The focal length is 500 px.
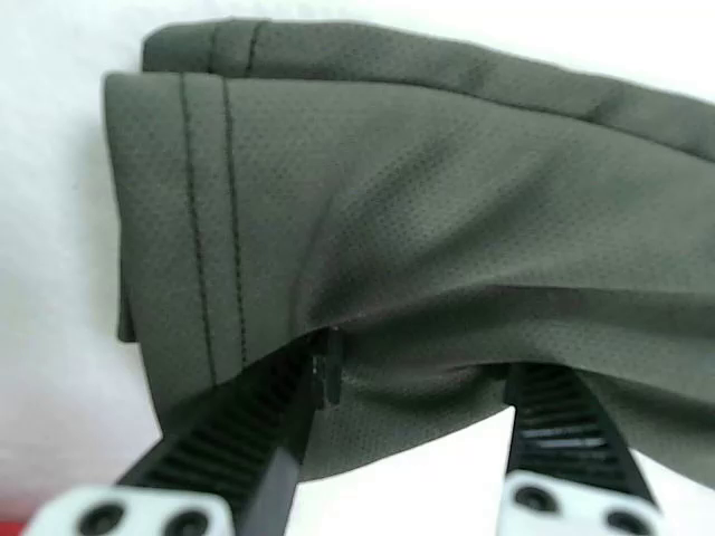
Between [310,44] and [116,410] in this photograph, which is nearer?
[310,44]

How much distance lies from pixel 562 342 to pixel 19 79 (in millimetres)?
121

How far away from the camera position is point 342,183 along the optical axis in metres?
0.094

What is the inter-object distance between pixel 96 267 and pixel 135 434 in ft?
0.145

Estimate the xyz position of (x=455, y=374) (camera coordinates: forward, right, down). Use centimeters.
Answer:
(11.9, 2.3, 2.5)

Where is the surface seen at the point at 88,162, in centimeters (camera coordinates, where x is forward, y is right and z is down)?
(10.3, -5.4, -2.2)

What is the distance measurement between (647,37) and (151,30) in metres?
0.097

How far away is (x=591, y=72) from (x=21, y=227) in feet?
0.400

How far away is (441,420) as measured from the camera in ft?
0.403

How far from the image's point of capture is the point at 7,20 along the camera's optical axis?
0.309 ft

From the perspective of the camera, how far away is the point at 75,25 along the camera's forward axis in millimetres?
95

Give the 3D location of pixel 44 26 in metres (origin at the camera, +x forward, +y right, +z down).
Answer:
(0.095, -0.059, -0.046)

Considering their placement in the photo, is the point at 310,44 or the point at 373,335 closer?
the point at 310,44

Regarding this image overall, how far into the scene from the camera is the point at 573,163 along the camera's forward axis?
0.321 feet

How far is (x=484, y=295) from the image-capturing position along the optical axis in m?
0.108

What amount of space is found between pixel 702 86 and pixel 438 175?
0.060 m

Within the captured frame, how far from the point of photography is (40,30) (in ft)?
0.312

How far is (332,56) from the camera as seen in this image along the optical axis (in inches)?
3.58

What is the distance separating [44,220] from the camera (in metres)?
0.106

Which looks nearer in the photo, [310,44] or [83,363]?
[310,44]

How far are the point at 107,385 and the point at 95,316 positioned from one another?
0.72 inches
